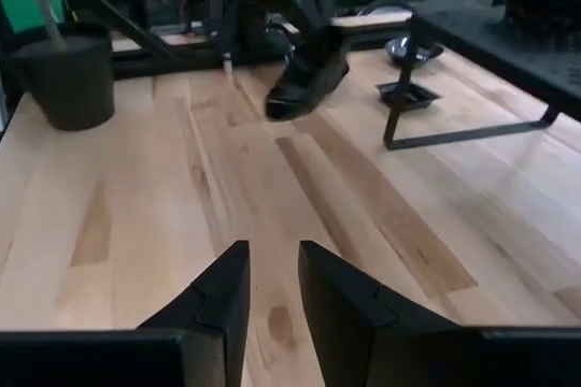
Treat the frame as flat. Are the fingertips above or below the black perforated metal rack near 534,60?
below
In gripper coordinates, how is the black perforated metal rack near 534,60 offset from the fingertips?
17.7 centimetres to the right, 5.8 centimetres up, 14.5 centimetres forward
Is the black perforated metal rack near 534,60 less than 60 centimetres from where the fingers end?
yes
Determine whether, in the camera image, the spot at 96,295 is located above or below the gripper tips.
below
